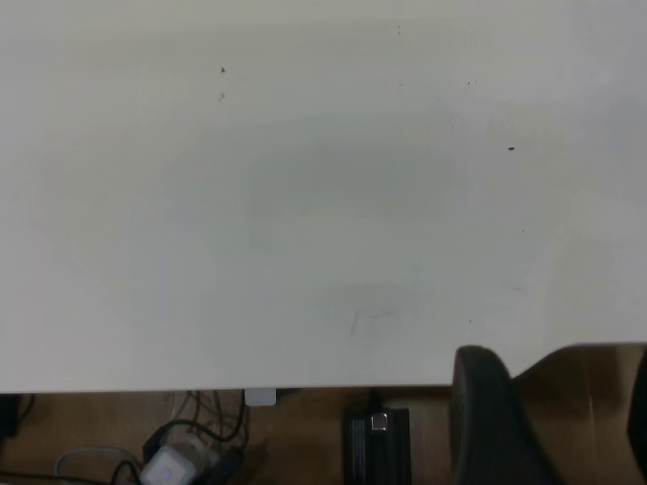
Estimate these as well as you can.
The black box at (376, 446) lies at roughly 114.9 centimeters from the camera.
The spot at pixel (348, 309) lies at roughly 40.4 centimeters from the camera.
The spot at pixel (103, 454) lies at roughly 121.1 centimeters from the camera.
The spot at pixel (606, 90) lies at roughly 43.1 centimeters from the camera.
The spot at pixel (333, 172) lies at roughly 42.7 centimeters from the camera.
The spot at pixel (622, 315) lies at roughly 39.4 centimeters from the camera.
